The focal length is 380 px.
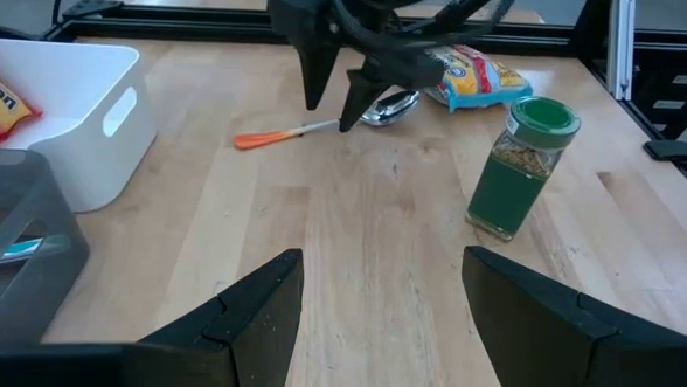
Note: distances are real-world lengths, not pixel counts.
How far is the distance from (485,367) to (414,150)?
213 millimetres

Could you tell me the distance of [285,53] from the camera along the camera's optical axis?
518 millimetres

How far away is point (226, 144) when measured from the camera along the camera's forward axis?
37.8 cm

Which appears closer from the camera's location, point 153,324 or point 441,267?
point 153,324

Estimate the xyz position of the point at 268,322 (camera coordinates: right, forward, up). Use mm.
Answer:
(-15, 73, -25)

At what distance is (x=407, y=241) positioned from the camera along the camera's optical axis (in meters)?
0.303

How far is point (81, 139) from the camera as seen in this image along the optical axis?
0.266m

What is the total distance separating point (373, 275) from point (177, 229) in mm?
160

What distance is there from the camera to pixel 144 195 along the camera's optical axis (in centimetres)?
32.7

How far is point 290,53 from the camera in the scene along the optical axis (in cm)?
51.9

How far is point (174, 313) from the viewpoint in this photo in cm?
25.4

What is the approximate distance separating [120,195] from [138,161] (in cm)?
3.9

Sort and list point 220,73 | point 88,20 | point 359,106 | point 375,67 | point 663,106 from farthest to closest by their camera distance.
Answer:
point 663,106, point 88,20, point 220,73, point 359,106, point 375,67

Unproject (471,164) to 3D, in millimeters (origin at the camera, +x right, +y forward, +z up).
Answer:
(126, 372, 29)

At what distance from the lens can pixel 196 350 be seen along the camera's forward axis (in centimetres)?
5.0

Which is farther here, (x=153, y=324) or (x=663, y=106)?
(x=663, y=106)

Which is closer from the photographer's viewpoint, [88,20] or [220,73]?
[220,73]

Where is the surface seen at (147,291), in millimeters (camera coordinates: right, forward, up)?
(-137, 265, -69)

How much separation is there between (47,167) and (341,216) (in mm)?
204

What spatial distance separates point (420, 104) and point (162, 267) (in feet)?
1.045

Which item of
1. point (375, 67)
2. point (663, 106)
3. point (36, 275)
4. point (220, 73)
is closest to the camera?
point (36, 275)

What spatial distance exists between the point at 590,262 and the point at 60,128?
0.503 m

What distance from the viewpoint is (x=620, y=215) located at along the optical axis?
1.090 ft
